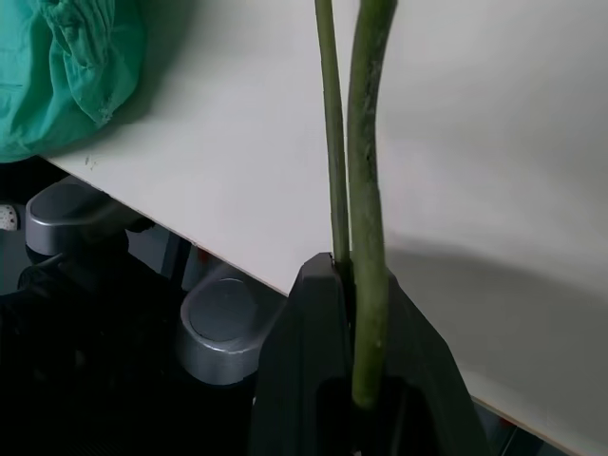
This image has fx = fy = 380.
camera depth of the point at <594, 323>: 9 cm
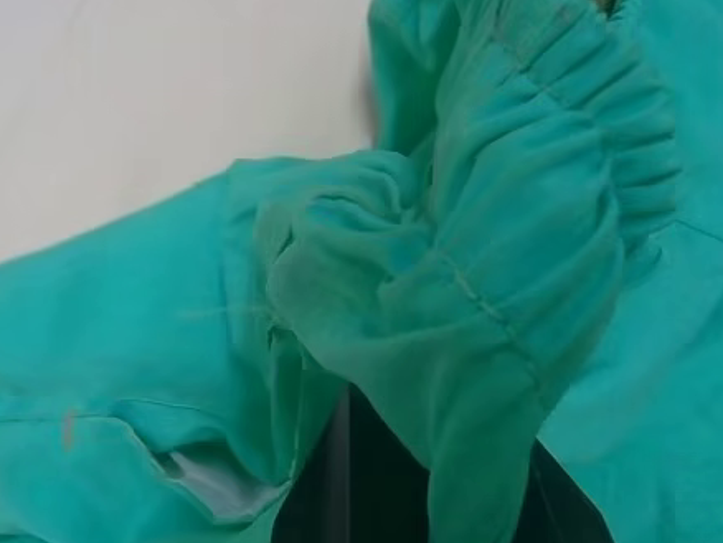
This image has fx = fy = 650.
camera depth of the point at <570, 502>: 6 cm
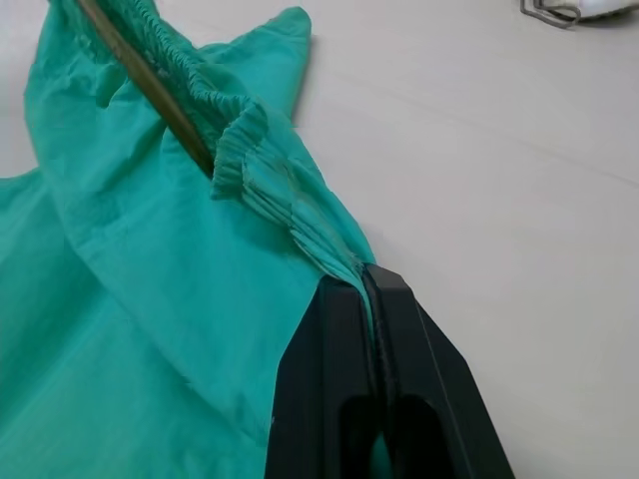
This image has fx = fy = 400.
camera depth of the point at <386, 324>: 7 cm
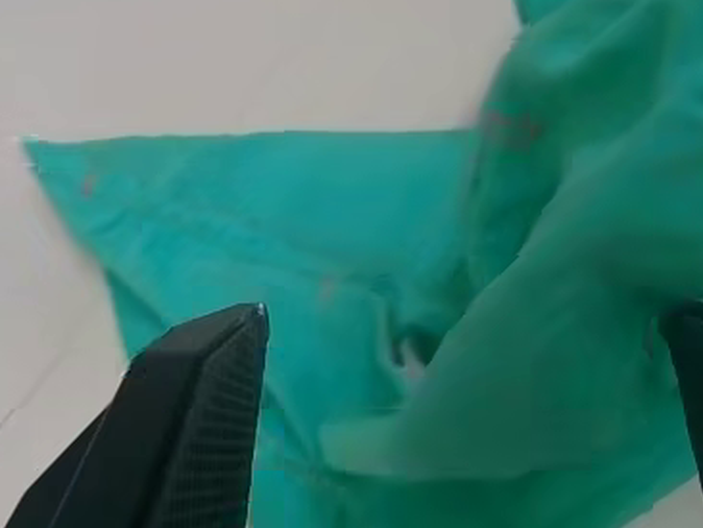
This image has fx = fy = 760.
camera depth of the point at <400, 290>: 22 cm
